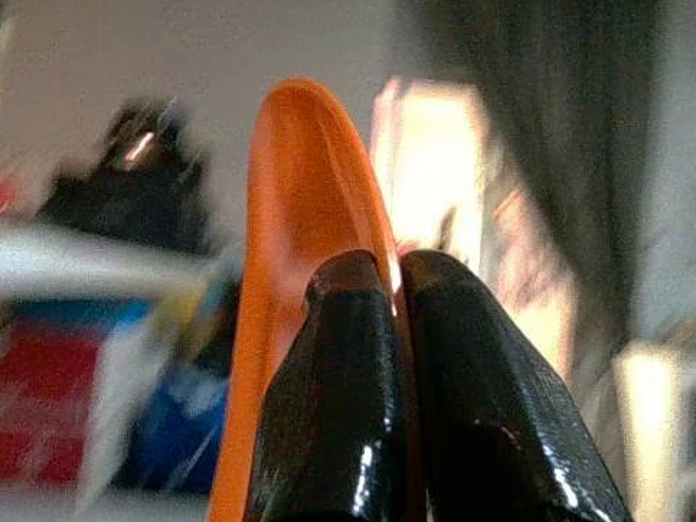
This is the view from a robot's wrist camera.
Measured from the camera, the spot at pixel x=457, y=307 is 72 mm away.
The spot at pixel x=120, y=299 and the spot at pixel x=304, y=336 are 917 mm apart.
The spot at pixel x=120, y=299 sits 917 mm from the camera.
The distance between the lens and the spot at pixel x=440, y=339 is 69 mm.
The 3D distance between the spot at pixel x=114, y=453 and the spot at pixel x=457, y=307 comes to 967 mm.
